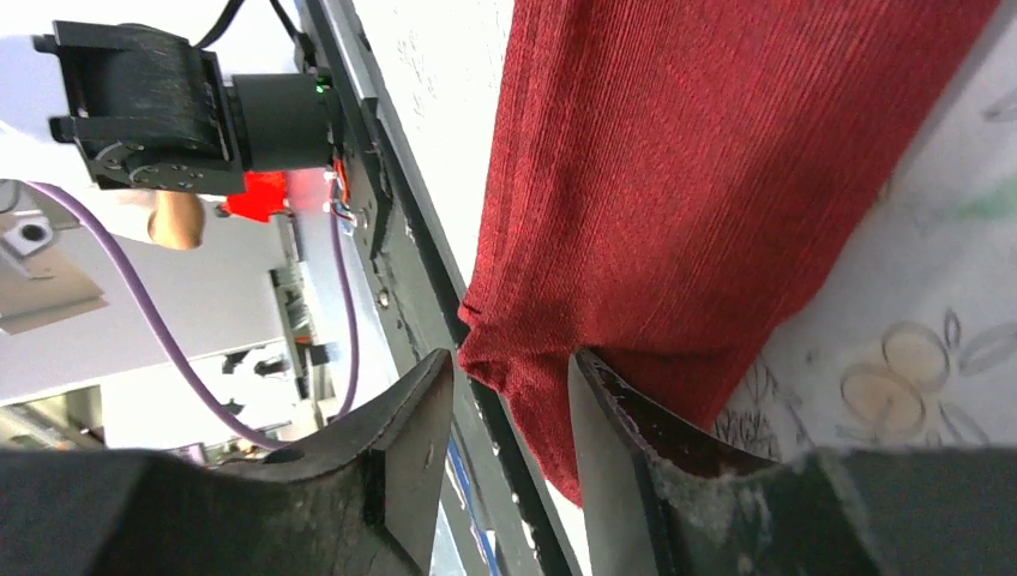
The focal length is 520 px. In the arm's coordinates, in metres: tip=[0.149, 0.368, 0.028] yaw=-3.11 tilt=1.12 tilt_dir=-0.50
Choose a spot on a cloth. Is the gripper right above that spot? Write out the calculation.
Cloth: at (708, 123)
Spot straight below the gripper: (527, 352)
Error right in the picture ≈ 0.045 m
Error up in the picture ≈ 0.067 m
Picture right, in the arm's axes = (cos(yaw), sin(yaw)) = (cos(-3.11), sin(-3.11)) = (-1.000, -0.032)
Picture up, in the arm's axes = (-sin(yaw), cos(yaw)) = (0.032, -1.000)
Move = error right × picture right + error up × picture up = 0.045 × (-1.000, -0.032) + 0.067 × (0.032, -1.000) = (-0.043, -0.068) m
Target = tip + move = (0.149, 0.368) + (-0.043, -0.068) = (0.106, 0.300) m
Distance to move = √((-0.043)² + (-0.068)²) = 0.080 m
Lined up (within 0.02 m)? 0.080 ≥ 0.02, so no
